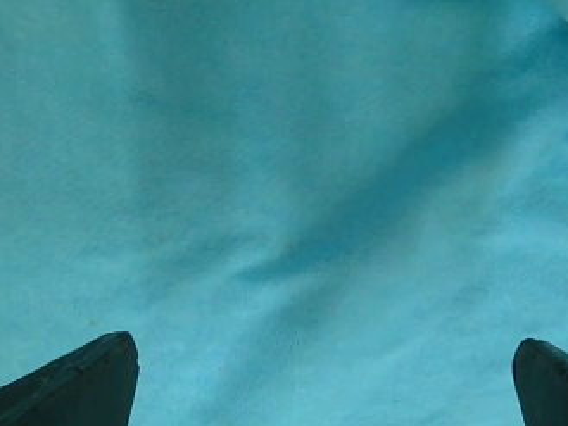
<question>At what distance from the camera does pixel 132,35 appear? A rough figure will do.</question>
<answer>Estimated at 6 inches.</answer>
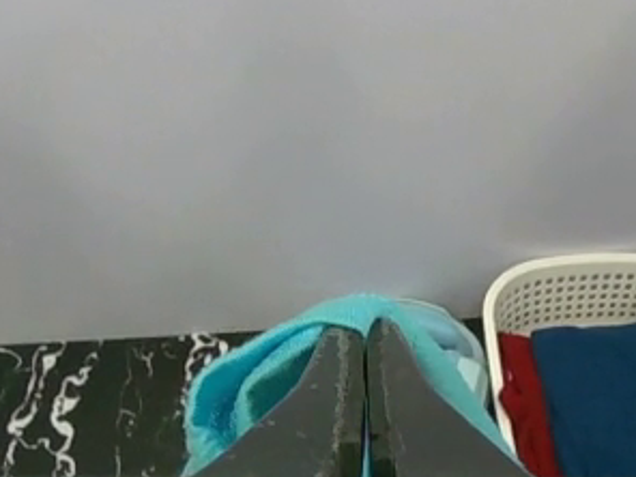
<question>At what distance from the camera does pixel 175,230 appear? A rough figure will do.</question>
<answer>Estimated at 31 inches.</answer>
